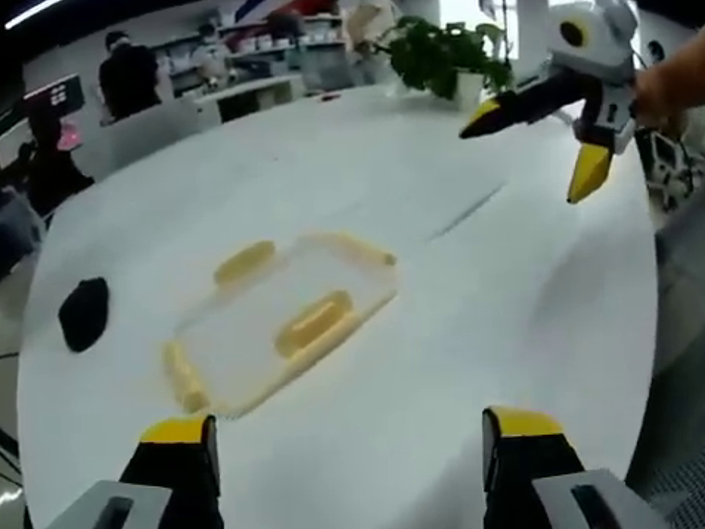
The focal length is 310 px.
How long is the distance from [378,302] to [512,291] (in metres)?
0.113

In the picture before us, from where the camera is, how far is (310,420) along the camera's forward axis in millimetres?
170

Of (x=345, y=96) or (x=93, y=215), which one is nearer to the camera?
(x=93, y=215)

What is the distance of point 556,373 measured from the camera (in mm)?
171

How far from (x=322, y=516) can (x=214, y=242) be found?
0.297 metres

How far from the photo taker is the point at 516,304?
22.3 centimetres

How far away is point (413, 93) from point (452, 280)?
1.022 m

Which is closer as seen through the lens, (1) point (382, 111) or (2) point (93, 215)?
(2) point (93, 215)

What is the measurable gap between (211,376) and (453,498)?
0.574ft

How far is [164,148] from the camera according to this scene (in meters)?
0.850

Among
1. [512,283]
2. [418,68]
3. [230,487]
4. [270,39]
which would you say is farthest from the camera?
[270,39]

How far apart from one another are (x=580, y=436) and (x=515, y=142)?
0.572 meters

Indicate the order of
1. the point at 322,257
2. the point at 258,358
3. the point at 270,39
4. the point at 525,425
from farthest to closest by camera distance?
1. the point at 270,39
2. the point at 322,257
3. the point at 258,358
4. the point at 525,425

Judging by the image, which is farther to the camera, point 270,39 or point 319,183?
point 270,39

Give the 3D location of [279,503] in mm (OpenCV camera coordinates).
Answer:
(-39, 128, 129)

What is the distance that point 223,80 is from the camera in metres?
3.487

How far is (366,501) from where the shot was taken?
0.422 ft

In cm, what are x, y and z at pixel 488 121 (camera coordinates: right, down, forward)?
(12.1, -12.8, 24.0)

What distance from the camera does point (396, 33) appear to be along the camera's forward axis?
708mm

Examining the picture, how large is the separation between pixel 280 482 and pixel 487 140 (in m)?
0.624

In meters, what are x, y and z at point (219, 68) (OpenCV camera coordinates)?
(-1.824, -2.707, 3.409)

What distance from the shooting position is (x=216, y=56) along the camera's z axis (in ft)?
10.989

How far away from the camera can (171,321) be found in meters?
0.240
